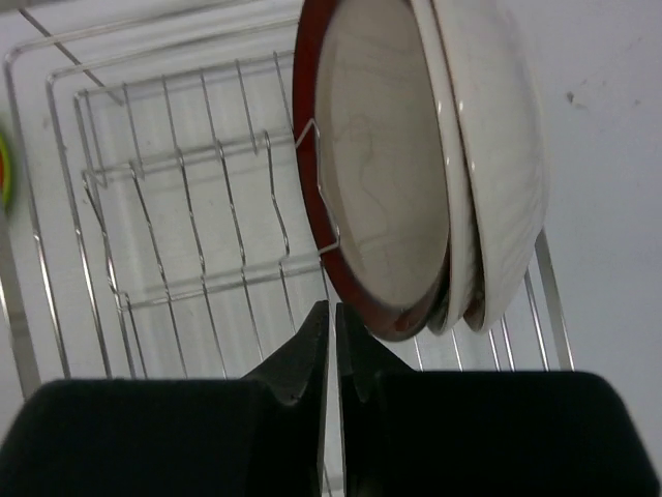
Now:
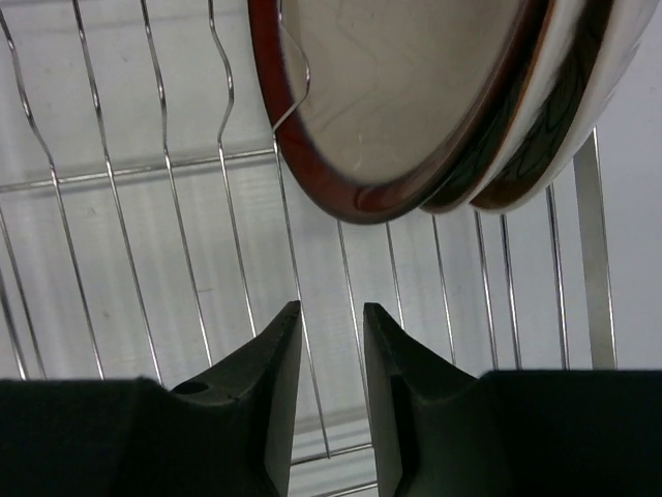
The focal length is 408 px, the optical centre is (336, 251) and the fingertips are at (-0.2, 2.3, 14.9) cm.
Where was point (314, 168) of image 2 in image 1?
[350, 286]
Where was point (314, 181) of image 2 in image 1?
[349, 295]
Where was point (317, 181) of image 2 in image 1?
[351, 295]
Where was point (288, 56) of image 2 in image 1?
[329, 213]
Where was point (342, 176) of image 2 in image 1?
[368, 296]
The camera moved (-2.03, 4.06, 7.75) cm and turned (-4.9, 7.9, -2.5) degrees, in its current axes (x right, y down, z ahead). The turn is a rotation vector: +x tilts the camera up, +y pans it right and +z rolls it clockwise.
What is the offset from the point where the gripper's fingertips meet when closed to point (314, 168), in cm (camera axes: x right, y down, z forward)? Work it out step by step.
Same point in image 1: (350, 286)
Lens distortion: small
With the camera's turn undone = (350, 286) rotated by (4.9, -7.9, 2.5) degrees = (293, 250)
Shift in y = 250 - 168 = 82 px
Pixels from centre = 250 - 251 = -1 px
Depth = (focal length · move down - pixels from centre · move ahead) / shift = (408 · 4.06 - (-1) · 7.75) / 82 = (1656.48 - (-7.75)) / 82 = 1664.23 / 82 = 20.3 cm
Right of the camera = (x - centre x) · depth / focal length = (314 - 336) · 20.3 / 408 = -1.1 cm
Down from the camera = (y - centre y) · depth / focal length = (168 - 251) · 20.3 / 408 = -4.1 cm
From the fingertips = (right, down, depth) - fingertips = (-1.1, -4.1, 20.3) - (-0.2, 2.3, 14.9) = (-0.9, -6.4, 5.4) cm
Between the fingers? no
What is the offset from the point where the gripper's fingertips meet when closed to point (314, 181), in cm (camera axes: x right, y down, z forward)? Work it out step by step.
Same point in image 1: (349, 295)
Lens distortion: small
With the camera's turn undone = (349, 295) rotated by (4.9, -7.9, 2.5) degrees = (291, 259)
Shift in y = 259 - 181 = 78 px
Pixels from centre = 259 - 251 = 8 px
Depth = (focal length · move down - pixels from centre · move ahead) / shift = (408 · 4.06 - 8 · 7.75) / 78 = (1656.48 - 62) / 78 = 1594.48 / 78 = 20.4 cm
Right of the camera = (x - centre x) · depth / focal length = (314 - 336) · 20.4 / 408 = -1.1 cm
Down from the camera = (y - centre y) · depth / focal length = (181 - 251) · 20.4 / 408 = -3.5 cm
From the fingertips = (right, down, depth) - fingertips = (-1.1, -3.5, 20.4) - (-0.2, 2.3, 14.9) = (-0.9, -5.8, 5.5) cm
Between the fingers? no
